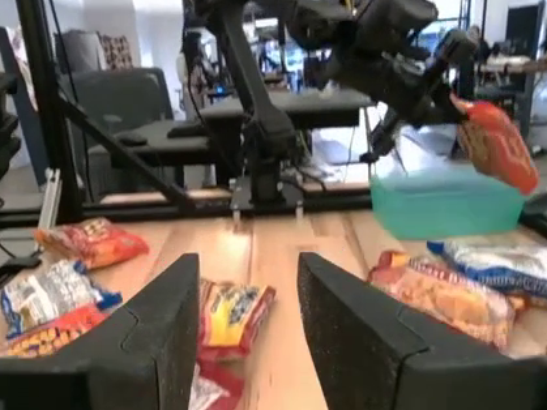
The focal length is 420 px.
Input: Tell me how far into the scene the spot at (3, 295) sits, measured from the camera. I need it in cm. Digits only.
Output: 44.0
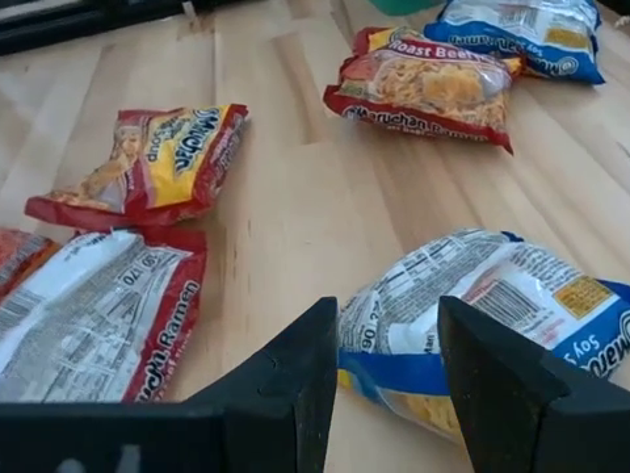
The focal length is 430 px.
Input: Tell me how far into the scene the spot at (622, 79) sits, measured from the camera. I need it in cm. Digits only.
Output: 31.3
